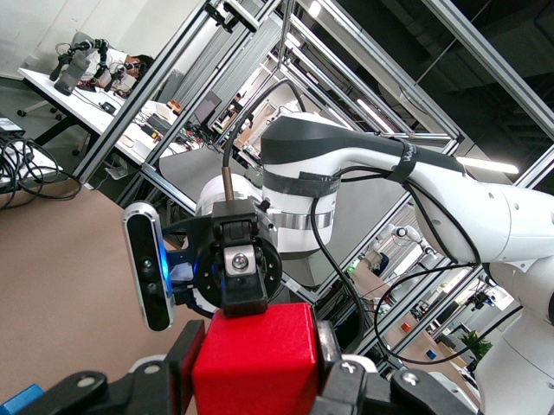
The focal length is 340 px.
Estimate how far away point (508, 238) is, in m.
0.417
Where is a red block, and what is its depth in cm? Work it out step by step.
Position in the image: (256, 362)
Edges: (196, 359), (316, 359)
Size in the image = 316 − 196 = 120 px
Actual size ≈ 4.5 cm
Distance = focal length × actual size / size in the image = 340 × 4.5 / 120 = 12.8 cm
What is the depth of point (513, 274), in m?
0.481
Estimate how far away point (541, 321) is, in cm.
48.8
